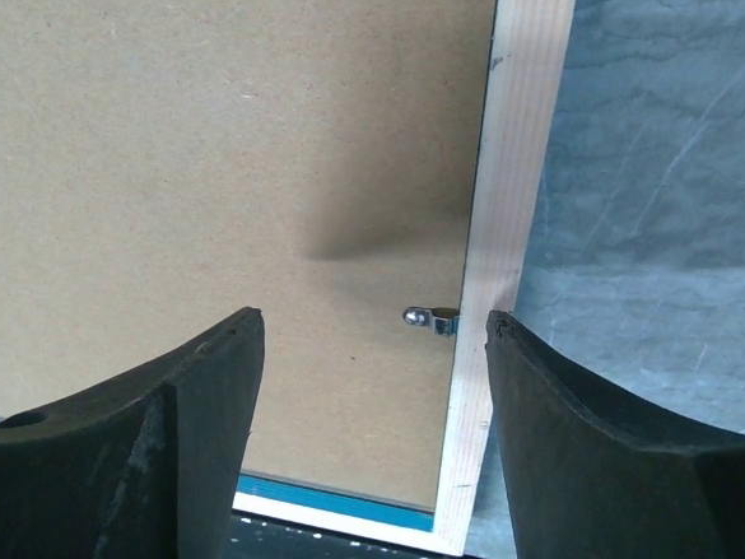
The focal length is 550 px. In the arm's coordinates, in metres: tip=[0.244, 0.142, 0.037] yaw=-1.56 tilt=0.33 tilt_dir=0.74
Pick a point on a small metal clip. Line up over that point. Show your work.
Small metal clip: at (438, 317)
Spot straight below the gripper: (396, 260)
Offset right in the picture ~ 0.015 m
Offset up in the picture ~ -0.020 m
Picture right, in the arm's axes = (cos(yaw), sin(yaw)) = (cos(-1.56), sin(-1.56)) = (0.011, -1.000)
Picture up, in the arm's axes = (-sin(yaw), cos(yaw)) = (1.000, 0.011)
Move = offset right * picture right + offset up * picture up = 0.015 * (0.011, -1.000) + (-0.020) * (1.000, 0.011) = (-0.020, -0.015) m
Target = tip + move = (0.244, 0.142) + (-0.020, -0.015) = (0.224, 0.127) m
Distance to move = sqrt((-0.020)**2 + (-0.015)**2) = 0.025 m
Lined up to begin with (within 0.02 m)? 0.025 >= 0.02, so no
